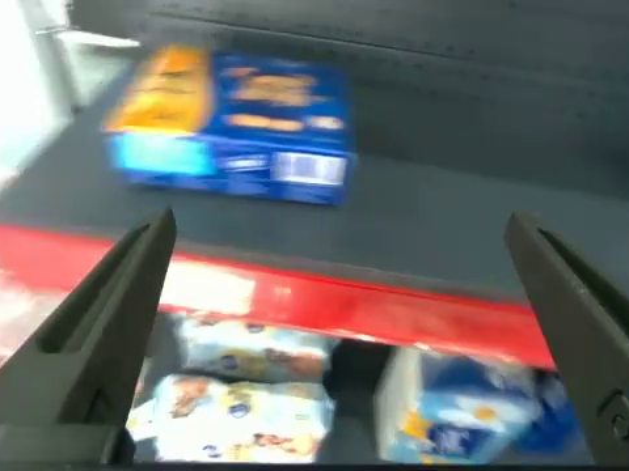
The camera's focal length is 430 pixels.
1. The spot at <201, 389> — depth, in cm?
Around 52.6cm.
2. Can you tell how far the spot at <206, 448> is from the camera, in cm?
Around 51.6cm.
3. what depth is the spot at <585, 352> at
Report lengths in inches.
Around 3.6in.
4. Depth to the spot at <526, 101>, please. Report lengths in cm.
Around 48.7cm.
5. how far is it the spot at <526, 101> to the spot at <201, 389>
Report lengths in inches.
Around 20.2in.
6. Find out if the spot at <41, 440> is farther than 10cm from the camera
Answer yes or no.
No.
